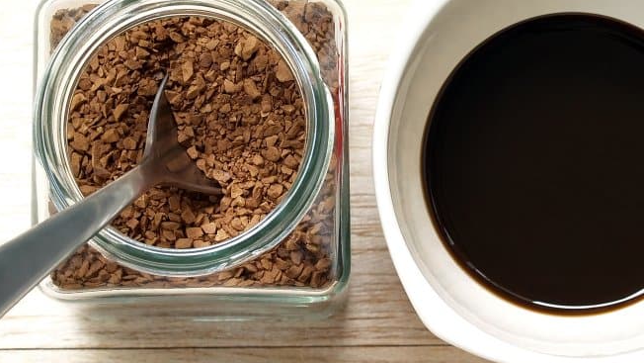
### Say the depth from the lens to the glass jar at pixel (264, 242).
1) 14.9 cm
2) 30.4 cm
2) 30.4 cm

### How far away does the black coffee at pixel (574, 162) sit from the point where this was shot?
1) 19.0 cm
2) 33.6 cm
2) 33.6 cm

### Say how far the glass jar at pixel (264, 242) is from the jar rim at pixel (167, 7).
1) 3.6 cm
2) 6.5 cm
2) 6.5 cm

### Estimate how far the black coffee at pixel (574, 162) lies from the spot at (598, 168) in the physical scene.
0.7 cm

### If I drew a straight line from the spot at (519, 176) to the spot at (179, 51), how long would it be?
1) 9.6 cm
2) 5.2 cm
1) 9.6 cm

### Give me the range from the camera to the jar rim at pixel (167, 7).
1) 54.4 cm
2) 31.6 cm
2) 31.6 cm

